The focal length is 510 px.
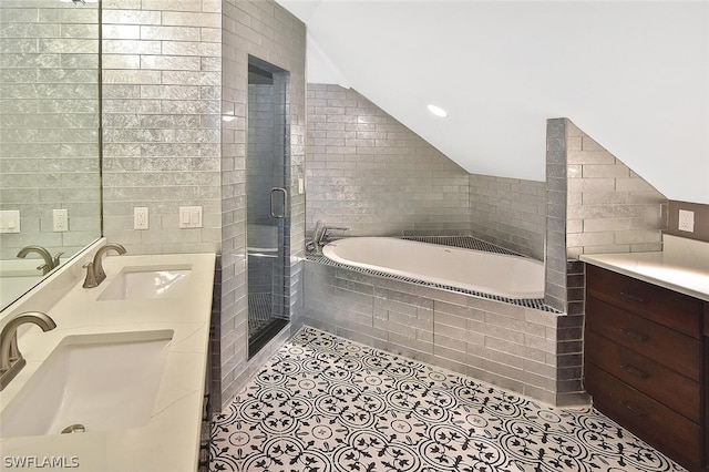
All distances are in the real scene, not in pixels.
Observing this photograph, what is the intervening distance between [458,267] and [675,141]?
2310mm

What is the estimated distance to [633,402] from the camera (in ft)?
8.06

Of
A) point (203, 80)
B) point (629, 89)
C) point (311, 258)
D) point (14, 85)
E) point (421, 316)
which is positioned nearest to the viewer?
point (14, 85)

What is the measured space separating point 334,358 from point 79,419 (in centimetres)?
230

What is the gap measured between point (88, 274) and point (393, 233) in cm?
331

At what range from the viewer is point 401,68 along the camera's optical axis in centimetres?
333

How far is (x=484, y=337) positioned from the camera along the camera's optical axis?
3072mm

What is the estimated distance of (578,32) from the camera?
1.92 m

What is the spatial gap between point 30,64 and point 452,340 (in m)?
2.60

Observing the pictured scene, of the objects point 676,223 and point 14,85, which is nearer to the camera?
point 14,85

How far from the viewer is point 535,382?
2.88 m

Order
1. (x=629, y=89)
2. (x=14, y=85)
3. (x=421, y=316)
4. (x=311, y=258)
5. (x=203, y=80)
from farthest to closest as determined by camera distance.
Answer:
(x=311, y=258) → (x=421, y=316) → (x=203, y=80) → (x=629, y=89) → (x=14, y=85)

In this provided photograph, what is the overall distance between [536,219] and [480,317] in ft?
3.99

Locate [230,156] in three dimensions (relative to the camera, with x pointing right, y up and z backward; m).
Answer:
(-0.69, 0.44, -2.85)

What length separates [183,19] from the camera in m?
2.62

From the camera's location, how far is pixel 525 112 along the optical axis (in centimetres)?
285

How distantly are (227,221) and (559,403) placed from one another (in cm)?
209

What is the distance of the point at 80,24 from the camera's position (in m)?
2.38

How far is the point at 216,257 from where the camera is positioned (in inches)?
107

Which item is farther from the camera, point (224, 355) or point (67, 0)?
point (224, 355)

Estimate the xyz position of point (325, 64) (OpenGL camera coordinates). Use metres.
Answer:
(-0.25, 1.45, -4.32)

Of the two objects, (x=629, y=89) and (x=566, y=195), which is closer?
(x=629, y=89)

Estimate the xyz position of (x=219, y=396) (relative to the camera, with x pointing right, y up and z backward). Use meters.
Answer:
(-0.73, -0.87, -2.77)
